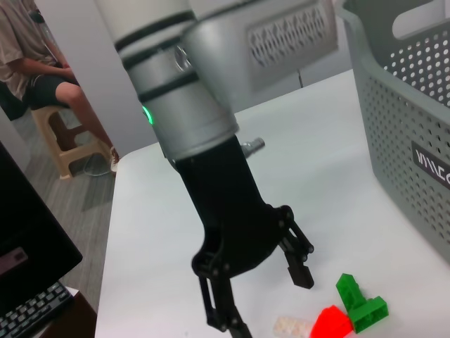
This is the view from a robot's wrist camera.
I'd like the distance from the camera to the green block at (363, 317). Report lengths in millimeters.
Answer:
Approx. 336mm
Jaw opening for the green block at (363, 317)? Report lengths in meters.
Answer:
Approx. 0.017m
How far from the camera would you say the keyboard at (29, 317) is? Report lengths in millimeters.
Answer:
Approx. 744mm
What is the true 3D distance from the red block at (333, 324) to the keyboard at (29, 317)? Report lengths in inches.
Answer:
Approx. 23.8in
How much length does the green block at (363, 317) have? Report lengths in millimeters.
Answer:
Approx. 31mm
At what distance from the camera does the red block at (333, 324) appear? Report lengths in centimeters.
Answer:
Approx. 33.6cm
